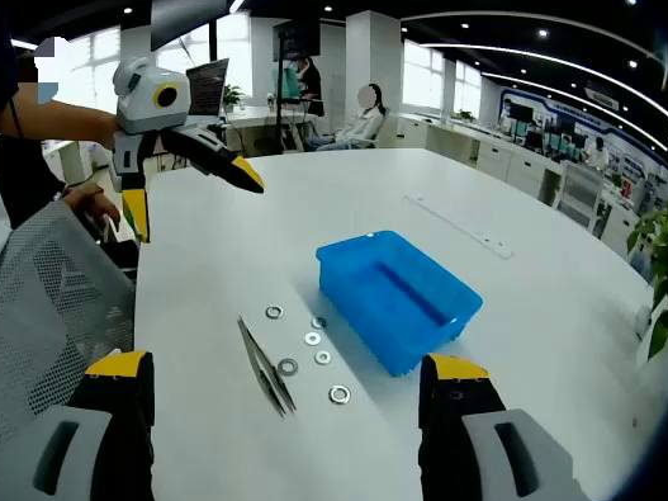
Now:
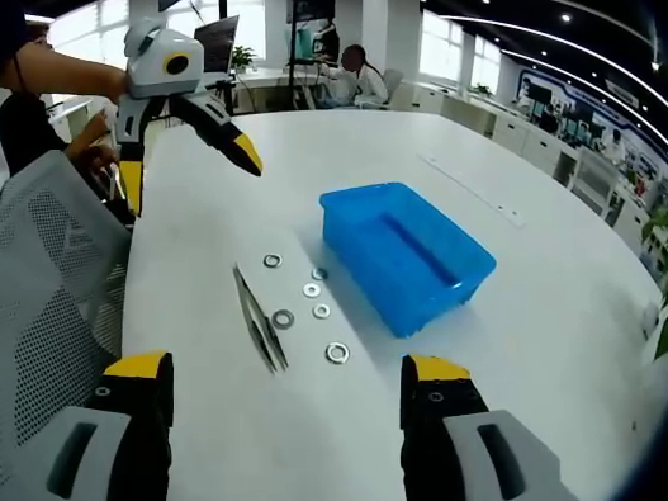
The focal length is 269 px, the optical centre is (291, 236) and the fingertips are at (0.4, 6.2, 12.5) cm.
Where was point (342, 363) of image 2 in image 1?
[345, 403]
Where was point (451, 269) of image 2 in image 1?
[441, 309]
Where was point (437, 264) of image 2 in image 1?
[428, 306]
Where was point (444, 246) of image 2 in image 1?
[433, 289]
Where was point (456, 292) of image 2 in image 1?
[447, 330]
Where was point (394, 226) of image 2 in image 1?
[386, 273]
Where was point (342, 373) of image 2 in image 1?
[345, 412]
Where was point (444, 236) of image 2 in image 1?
[433, 279]
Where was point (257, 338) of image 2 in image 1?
[266, 386]
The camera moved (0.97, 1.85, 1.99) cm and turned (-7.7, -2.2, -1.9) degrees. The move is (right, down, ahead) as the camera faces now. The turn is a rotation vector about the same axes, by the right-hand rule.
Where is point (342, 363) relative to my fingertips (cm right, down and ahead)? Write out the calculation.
Same point in image 1: (345, 403)
Lens distortion: too large to triangulate
Depth ~ 19.2 cm
Right of the camera ~ 4.0 cm
Down from the camera ~ 10.0 cm
Offset = (right, down, depth) - fingertips = (4.0, 10.0, 19.2) - (0.4, 6.2, 12.5) = (3.6, 3.8, 6.7) cm
Between the fingers? no
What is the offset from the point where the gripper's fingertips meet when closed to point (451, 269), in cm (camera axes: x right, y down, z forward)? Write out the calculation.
Same point in image 1: (441, 309)
Lens distortion: too large to triangulate
Depth ~ 25.2 cm
Right of the camera ~ 17.3 cm
Down from the camera ~ 3.6 cm
Offset = (right, down, depth) - fingertips = (17.3, 3.6, 25.2) - (0.4, 6.2, 12.5) = (16.9, -2.6, 12.7) cm
Between the fingers? no
